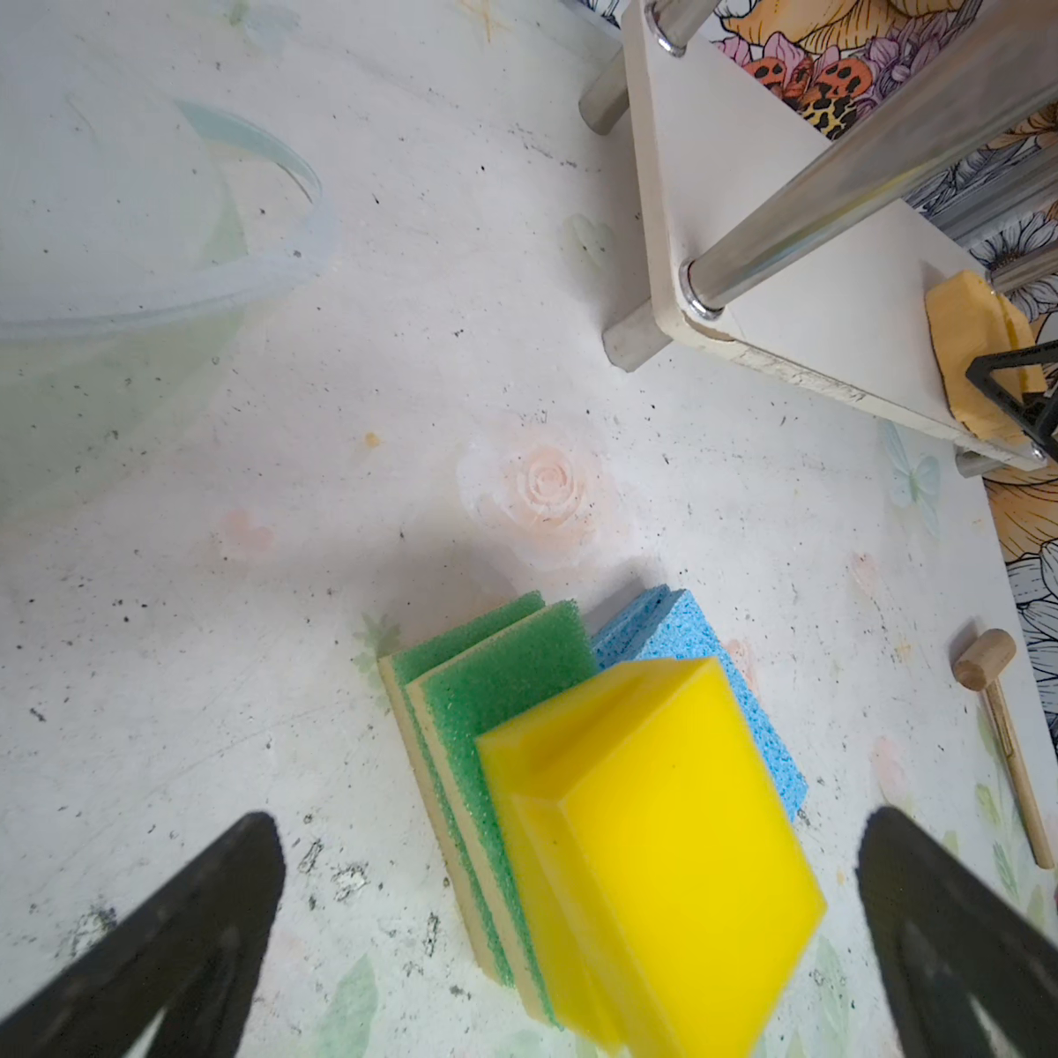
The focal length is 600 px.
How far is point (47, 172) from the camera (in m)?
0.20
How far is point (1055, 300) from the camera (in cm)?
65.4
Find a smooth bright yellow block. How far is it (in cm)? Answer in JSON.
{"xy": [675, 901], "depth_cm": 15.7}
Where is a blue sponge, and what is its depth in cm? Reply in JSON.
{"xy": [663, 626], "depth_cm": 27.5}
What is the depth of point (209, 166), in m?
0.23
